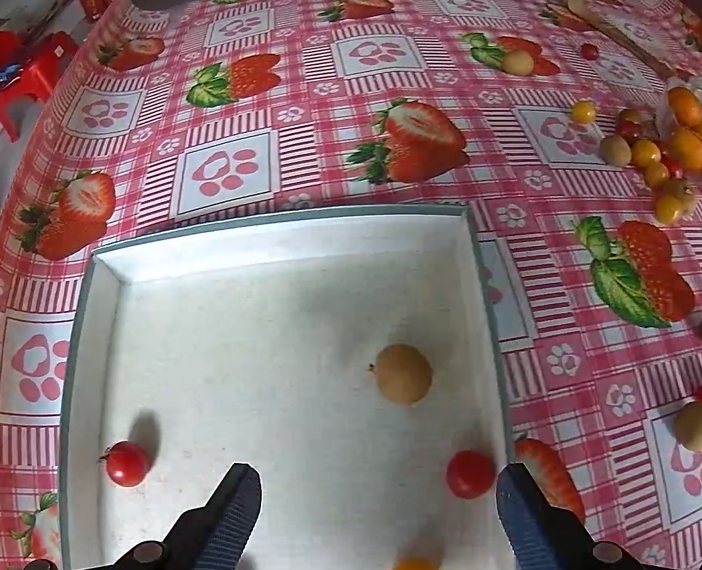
### Is the surface at x=94, y=496 out past 9 centimetres from the camera? Write 1 for yes and 0 for no.
1

### Camera-to-tray at x=282, y=305 range? (Unit: cm) Number only.
21.3

### The surface at x=438, y=340 — depth? (Unit: cm) Number only.
19.9

### The surface at x=417, y=304 is how far from the camera? (Unit: cm) Number only.
20.9

### Which one's further back, the surface at x=110, y=352 or the surface at x=486, y=542?
surface at x=110, y=352

### how far away is the surface at x=330, y=532 from the camera in this shot
(Unit: cm) Number only.
15.8

### The tray at x=282, y=305 to the surface at x=417, y=304, how far? (Unit: cm) Number only.
7.0

